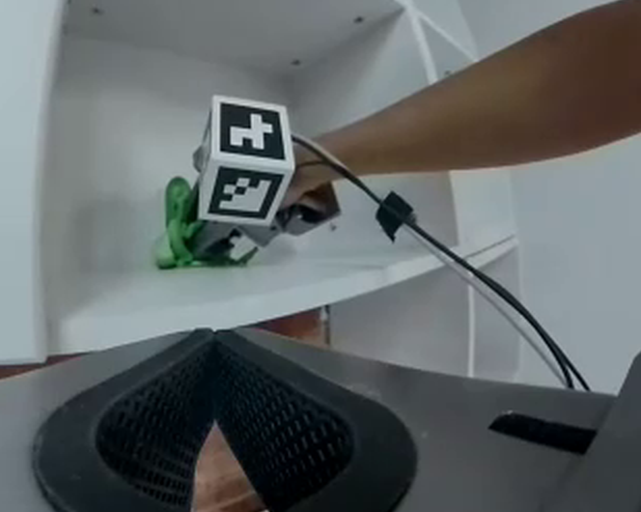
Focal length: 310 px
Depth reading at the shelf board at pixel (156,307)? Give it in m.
0.136
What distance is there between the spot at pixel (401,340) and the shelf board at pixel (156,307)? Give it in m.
0.389
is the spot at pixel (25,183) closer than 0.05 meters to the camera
no
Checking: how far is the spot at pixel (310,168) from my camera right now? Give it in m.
0.276
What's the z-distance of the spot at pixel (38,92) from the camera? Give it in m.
0.072
